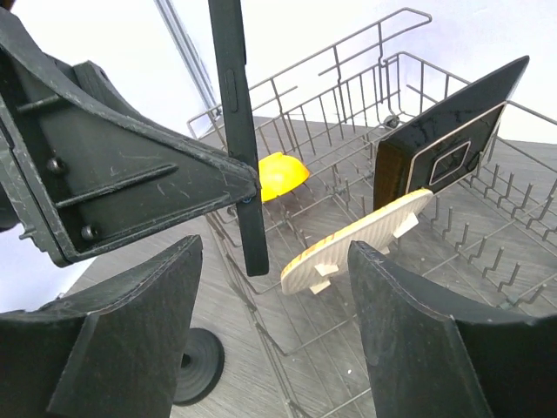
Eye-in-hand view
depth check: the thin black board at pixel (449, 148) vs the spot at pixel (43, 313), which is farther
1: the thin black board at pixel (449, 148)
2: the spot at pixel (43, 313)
1
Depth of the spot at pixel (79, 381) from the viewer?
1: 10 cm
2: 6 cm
2
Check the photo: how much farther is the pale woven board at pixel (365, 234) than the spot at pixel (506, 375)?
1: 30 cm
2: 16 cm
1
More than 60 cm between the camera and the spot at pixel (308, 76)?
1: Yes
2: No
1
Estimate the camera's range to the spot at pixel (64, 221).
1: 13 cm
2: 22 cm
1
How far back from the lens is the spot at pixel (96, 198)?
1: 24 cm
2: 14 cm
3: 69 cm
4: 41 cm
2
